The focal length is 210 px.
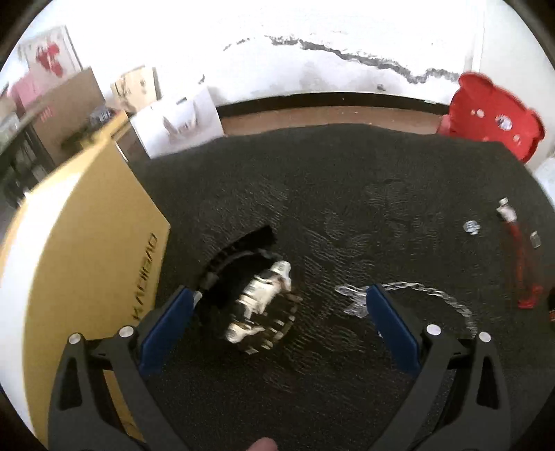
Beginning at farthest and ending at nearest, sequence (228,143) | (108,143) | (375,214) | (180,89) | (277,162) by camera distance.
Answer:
1. (180,89)
2. (228,143)
3. (277,162)
4. (375,214)
5. (108,143)

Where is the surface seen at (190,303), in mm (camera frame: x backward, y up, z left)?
(-107, -44, 49)

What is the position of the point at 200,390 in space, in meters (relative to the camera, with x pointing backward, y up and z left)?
(-0.107, -0.114, 0.053)

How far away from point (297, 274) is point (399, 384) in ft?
0.366

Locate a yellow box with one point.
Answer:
(80, 264)

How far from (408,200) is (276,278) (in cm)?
15.3

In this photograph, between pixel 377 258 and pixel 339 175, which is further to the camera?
pixel 339 175

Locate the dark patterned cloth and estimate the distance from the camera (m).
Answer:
(347,194), 0.190 m

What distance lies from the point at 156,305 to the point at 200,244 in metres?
0.067

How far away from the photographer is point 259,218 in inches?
7.35

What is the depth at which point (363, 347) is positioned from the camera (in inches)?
4.53

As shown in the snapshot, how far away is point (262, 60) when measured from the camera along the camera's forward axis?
100.3 cm

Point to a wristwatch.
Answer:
(258, 309)

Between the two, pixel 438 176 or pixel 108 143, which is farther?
pixel 438 176

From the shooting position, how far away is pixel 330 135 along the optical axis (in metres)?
0.253

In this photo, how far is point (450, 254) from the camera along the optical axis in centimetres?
13.9

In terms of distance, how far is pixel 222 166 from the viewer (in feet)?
0.792

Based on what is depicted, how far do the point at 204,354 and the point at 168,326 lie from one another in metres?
0.062

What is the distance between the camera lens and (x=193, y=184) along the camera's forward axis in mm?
229

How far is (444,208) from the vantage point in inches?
6.57

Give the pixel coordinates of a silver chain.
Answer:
[425,289]
